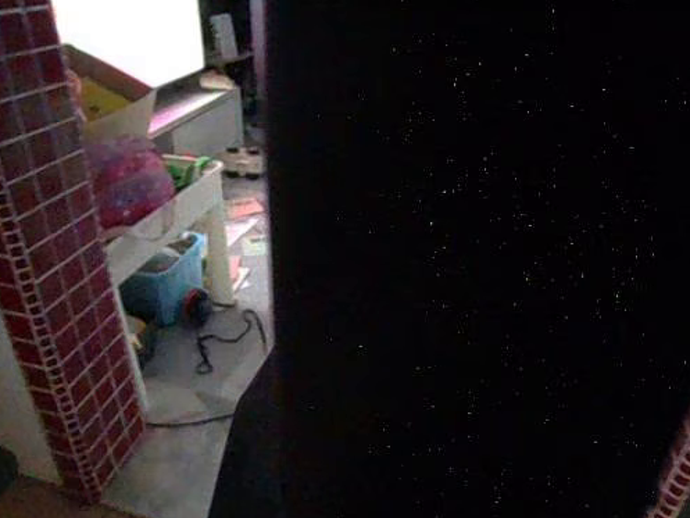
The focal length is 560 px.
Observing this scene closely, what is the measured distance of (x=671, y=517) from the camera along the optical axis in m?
0.648

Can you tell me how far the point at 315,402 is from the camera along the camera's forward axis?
0.060 metres

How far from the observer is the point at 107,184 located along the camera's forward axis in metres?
0.954

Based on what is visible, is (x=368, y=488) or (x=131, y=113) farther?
(x=131, y=113)

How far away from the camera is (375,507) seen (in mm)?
66

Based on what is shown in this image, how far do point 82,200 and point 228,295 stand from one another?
2.024ft

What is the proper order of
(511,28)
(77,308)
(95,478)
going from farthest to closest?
1. (95,478)
2. (77,308)
3. (511,28)

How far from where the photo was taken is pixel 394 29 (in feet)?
0.155

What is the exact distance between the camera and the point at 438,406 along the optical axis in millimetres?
60

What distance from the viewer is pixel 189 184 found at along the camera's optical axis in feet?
3.825

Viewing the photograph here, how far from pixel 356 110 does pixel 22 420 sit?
1023 mm

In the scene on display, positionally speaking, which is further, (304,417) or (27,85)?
(27,85)

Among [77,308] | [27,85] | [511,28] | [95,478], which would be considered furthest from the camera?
[95,478]

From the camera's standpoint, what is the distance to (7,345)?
0.796 metres

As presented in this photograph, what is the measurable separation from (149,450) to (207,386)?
0.578ft

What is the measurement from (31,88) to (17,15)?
8.0 centimetres

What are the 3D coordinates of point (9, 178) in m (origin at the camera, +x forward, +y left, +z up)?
(0.661, 0.395, 0.095)

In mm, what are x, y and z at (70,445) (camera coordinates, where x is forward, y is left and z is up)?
(870, 421, -285)

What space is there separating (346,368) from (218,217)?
1258 millimetres

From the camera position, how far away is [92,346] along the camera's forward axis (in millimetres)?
865

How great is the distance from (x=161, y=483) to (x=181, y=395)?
207 millimetres

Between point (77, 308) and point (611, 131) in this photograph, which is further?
point (77, 308)

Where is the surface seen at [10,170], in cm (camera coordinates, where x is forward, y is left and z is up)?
(65.8, 39.1, 10.4)
